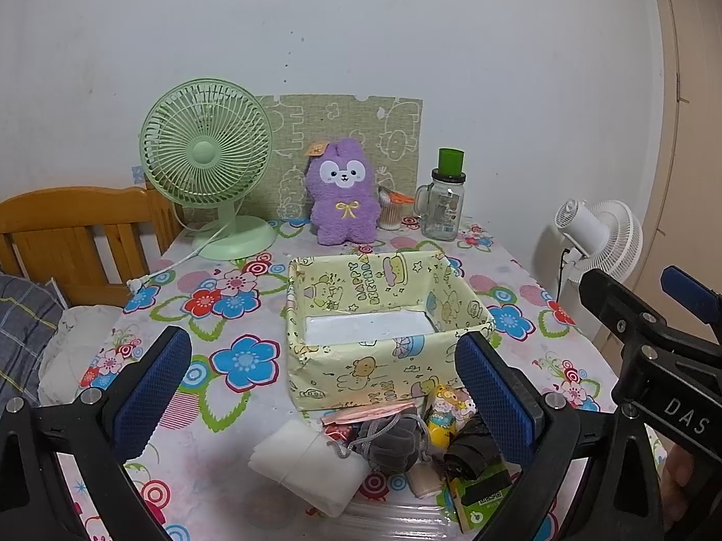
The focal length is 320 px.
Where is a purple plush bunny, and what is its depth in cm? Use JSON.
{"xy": [344, 200], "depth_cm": 59.6}
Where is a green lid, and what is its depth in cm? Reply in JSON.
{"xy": [450, 162], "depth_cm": 56.7}
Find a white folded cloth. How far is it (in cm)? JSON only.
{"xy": [308, 463], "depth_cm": 20.5}
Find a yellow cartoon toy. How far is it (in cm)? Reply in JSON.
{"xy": [442, 416], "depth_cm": 23.9}
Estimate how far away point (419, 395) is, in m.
0.289
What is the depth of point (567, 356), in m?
0.313
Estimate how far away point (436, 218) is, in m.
0.613
